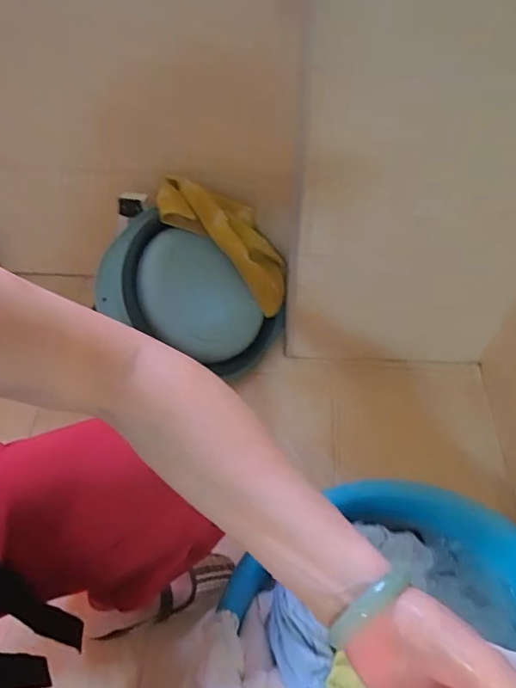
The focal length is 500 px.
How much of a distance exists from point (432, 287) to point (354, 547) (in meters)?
0.645

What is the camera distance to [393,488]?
28.78 inches

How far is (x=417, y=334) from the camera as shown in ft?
3.083

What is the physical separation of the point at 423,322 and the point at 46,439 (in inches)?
26.56

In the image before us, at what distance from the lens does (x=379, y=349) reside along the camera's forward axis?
100.1 centimetres

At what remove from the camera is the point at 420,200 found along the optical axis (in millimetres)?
720

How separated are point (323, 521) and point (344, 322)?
0.710 meters

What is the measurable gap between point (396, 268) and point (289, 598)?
21.31 inches

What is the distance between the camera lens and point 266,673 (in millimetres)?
570

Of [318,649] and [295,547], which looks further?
[318,649]

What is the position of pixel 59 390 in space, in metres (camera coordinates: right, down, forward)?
(-0.121, 0.028, 0.305)

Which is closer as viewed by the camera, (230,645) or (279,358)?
(230,645)

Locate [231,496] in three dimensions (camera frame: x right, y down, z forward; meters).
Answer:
(-0.017, 0.098, 0.315)

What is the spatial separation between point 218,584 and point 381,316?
1.799 ft

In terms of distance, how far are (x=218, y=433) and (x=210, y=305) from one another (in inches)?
28.88

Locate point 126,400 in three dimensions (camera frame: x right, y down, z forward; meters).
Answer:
(-0.084, 0.036, 0.320)

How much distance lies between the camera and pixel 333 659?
0.575 metres

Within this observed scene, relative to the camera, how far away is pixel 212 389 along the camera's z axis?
34.2 cm

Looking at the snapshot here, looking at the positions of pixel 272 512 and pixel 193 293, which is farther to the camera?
pixel 193 293

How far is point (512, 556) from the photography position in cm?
66.6

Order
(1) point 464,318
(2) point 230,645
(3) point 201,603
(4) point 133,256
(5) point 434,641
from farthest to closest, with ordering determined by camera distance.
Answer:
(4) point 133,256 > (1) point 464,318 > (3) point 201,603 > (2) point 230,645 > (5) point 434,641

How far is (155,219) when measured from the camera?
976mm

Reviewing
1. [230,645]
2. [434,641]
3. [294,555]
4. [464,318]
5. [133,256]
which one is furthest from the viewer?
[133,256]
